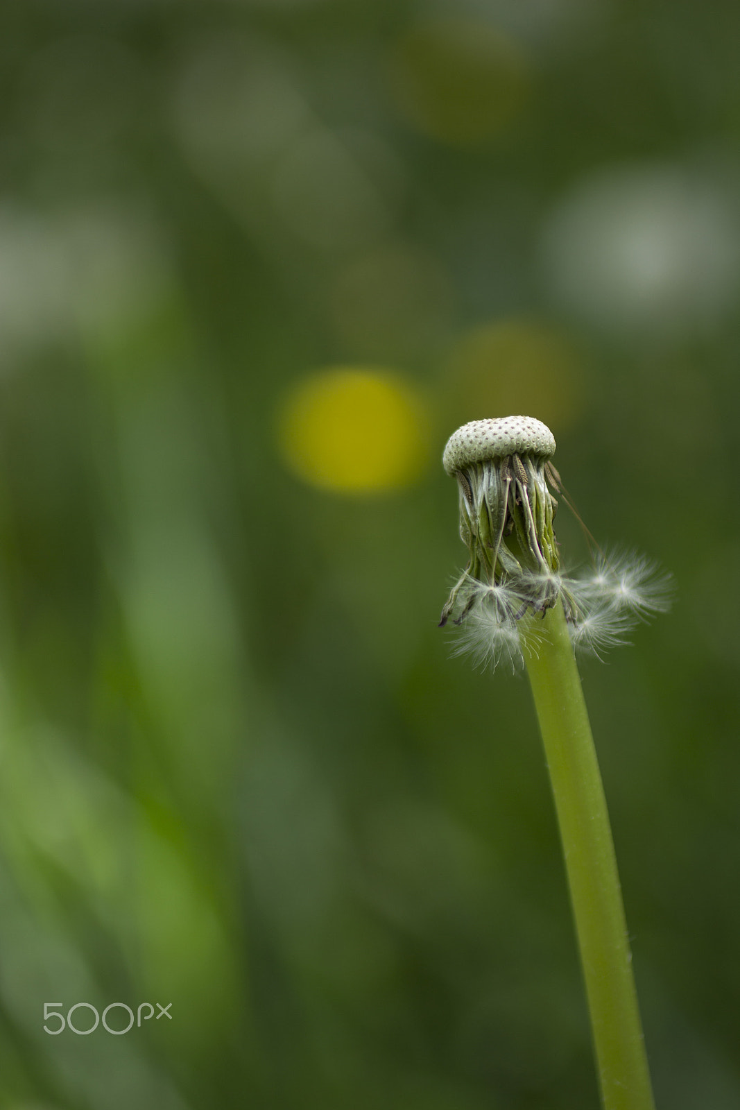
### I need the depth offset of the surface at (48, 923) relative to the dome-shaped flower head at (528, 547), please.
2.2 inches

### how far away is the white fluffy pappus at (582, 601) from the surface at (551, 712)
0.8 inches

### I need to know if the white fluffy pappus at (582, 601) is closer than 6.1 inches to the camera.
Yes

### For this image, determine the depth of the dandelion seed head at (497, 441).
3.6 inches

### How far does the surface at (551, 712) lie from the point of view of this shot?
3.5 inches

